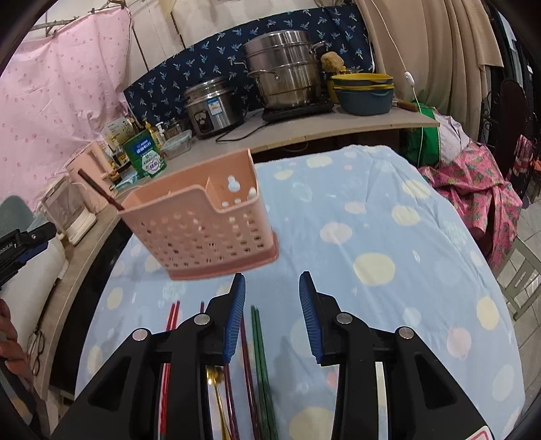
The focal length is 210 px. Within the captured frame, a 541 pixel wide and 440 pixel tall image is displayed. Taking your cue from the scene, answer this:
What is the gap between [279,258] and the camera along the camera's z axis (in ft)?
0.96

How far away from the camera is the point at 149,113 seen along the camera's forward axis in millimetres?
1014

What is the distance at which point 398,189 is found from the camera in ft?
1.09

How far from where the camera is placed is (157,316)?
0.864 feet

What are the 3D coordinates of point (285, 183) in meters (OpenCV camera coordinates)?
(0.028, -0.092, 0.433)

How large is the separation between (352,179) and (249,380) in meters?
0.38

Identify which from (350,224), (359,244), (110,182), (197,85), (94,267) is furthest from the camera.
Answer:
(197,85)

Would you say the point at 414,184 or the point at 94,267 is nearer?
the point at 414,184

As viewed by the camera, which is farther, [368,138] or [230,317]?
[368,138]

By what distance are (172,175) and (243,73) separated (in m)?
0.98

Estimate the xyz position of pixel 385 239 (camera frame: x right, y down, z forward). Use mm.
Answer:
(160, 17, 264)

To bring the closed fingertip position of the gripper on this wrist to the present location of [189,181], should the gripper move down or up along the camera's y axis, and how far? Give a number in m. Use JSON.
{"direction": "up", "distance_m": 0.098}

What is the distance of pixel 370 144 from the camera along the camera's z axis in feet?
2.10

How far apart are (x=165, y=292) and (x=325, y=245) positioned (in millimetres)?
260

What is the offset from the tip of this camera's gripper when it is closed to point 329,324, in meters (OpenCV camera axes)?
(0.022, 0.002, -0.054)

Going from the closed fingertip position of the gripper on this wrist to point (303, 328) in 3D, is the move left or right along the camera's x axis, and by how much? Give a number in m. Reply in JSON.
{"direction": "right", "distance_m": 0.033}

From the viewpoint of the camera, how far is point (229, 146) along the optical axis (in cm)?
67.4

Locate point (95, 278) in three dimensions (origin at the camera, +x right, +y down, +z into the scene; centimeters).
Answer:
(-60.9, 17.6, 51.7)

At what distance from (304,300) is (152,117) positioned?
1422 millimetres

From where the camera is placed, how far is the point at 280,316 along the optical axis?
22.8 centimetres

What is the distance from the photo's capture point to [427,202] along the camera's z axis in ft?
0.94

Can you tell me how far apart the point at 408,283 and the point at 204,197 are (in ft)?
0.84

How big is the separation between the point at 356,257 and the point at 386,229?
0.07 metres

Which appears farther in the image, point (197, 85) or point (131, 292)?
point (197, 85)

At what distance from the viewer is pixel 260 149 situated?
59.5 centimetres

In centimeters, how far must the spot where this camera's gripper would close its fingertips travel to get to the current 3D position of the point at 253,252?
15.2

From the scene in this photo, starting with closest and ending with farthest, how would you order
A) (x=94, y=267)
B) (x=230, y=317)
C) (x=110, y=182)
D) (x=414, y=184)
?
(x=230, y=317), (x=414, y=184), (x=94, y=267), (x=110, y=182)
